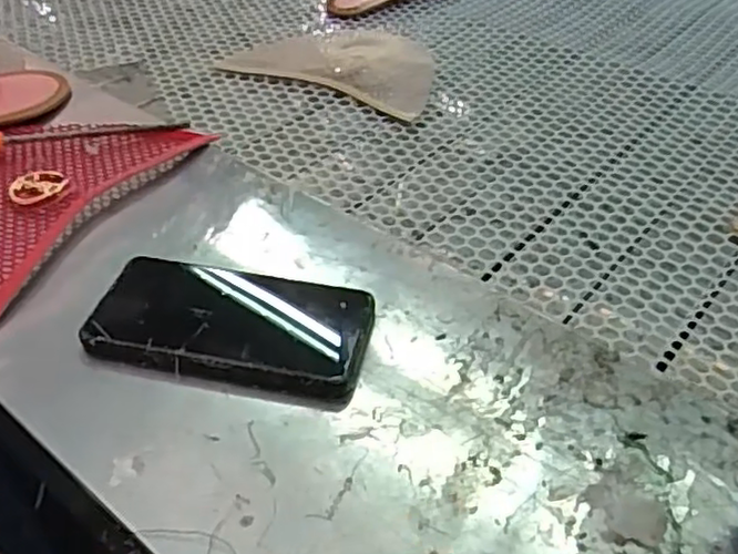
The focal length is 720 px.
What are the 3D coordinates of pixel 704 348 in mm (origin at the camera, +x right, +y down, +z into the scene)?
(213, 45, 459)

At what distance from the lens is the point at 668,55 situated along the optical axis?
0.771m

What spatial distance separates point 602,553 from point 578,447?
5.8 centimetres

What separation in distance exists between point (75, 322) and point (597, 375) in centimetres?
30.7

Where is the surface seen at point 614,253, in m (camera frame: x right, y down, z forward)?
(0.180, -0.018, 0.531)

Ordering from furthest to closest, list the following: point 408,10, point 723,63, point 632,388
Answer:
point 408,10 > point 723,63 > point 632,388

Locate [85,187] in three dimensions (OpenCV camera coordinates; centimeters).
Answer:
(-20.9, -6.6, 53.4)

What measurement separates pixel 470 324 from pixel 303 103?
1.154 feet

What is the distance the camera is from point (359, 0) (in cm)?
87.7

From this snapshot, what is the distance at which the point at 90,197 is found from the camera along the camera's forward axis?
0.533 meters

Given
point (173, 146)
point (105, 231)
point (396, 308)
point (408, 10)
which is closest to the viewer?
point (396, 308)

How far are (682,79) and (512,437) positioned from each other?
0.507 meters

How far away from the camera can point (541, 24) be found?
0.842 meters

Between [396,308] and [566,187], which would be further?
[566,187]

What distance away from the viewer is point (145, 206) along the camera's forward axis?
0.541 metres

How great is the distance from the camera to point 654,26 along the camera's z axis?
835 mm

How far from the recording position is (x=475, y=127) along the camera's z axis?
667 millimetres

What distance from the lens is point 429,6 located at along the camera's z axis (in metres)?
0.879

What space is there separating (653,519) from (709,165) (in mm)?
381

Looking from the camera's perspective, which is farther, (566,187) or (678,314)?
(566,187)

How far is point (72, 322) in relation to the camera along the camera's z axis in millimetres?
436

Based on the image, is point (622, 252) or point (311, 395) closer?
point (311, 395)

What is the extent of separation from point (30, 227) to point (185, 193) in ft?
0.364
